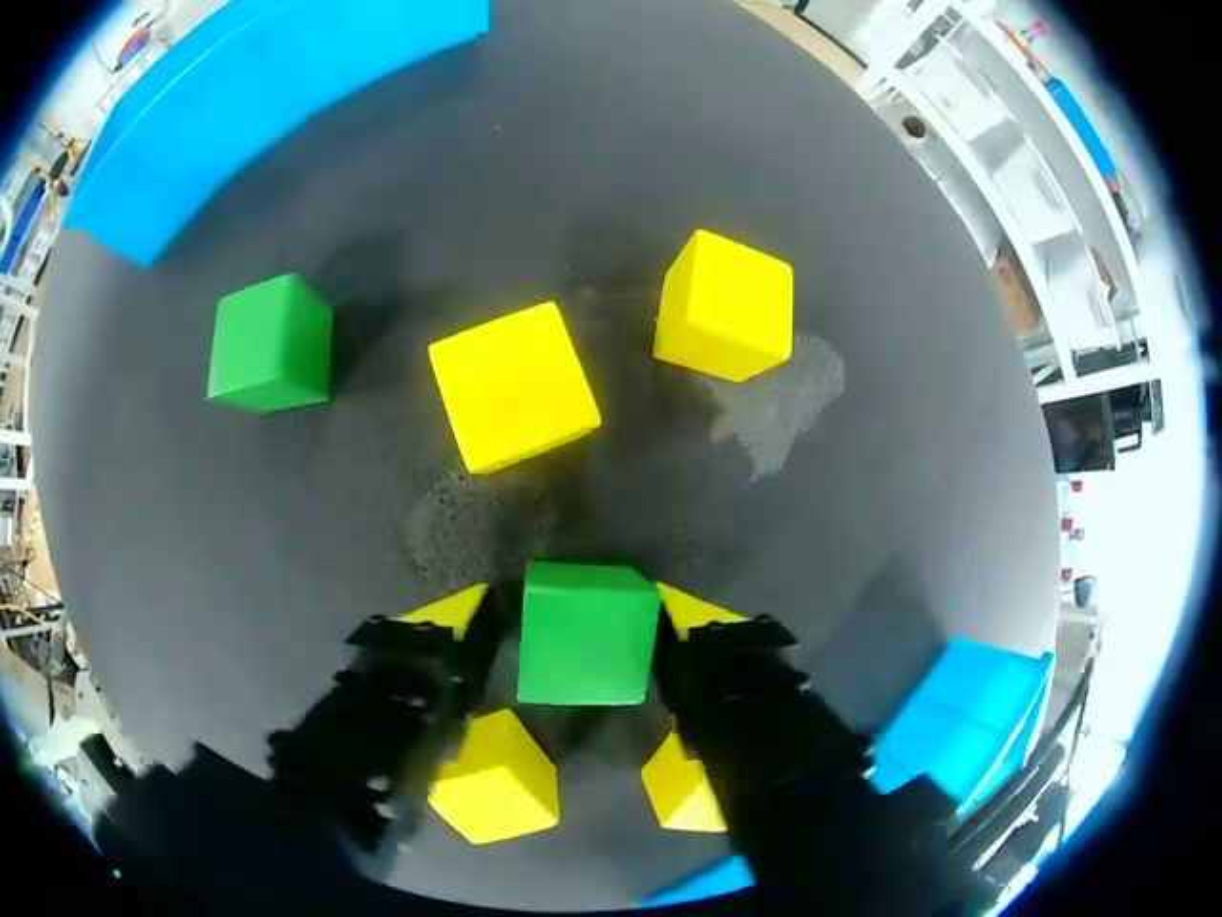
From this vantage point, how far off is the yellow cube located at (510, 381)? approx. 0.078 meters
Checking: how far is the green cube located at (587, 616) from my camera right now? approx. 0.079 meters
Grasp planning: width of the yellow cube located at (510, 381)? approx. 0.028 meters
